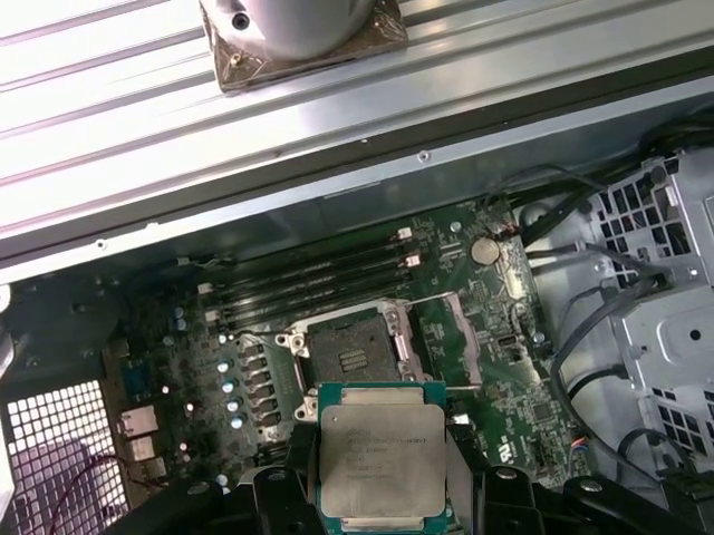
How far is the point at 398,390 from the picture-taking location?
0.158 m

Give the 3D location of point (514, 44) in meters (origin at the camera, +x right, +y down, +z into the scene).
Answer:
(0.130, -0.185, 0.354)

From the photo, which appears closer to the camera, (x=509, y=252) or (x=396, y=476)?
(x=396, y=476)

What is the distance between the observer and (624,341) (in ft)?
0.806

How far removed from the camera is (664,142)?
0.864 feet

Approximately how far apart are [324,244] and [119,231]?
0.538ft

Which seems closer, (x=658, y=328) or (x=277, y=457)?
(x=658, y=328)

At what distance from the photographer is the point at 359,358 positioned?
0.319m

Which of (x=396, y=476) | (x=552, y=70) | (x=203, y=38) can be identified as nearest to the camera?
(x=396, y=476)

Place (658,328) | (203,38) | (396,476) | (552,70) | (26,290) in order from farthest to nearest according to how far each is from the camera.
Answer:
(203,38) → (552,70) → (658,328) → (26,290) → (396,476)

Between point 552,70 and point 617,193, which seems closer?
point 617,193

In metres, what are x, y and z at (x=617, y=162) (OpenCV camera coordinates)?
(0.186, -0.078, 0.311)

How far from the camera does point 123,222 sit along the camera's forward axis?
0.597ft

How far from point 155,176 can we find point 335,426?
0.290 meters

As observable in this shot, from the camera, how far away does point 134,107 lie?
365 millimetres

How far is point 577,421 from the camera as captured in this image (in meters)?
0.308

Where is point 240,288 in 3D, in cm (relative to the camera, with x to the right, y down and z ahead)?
(-8.4, 1.1, 32.6)

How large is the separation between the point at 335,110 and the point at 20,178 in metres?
0.264

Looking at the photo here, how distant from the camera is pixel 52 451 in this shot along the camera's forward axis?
0.774 ft

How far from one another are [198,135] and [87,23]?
139 millimetres

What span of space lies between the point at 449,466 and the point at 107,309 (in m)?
0.227

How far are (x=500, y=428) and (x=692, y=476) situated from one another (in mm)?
111

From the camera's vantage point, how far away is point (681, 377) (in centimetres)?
23.8
